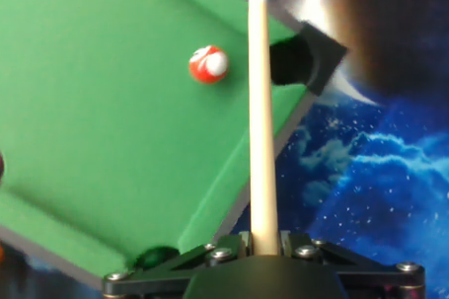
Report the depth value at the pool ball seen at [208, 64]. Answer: Maybe 12 in.
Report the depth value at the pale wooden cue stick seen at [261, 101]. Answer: Maybe 7 in.
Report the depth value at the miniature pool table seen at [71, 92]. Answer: Maybe 12 in.
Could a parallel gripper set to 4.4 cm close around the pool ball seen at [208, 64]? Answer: Yes
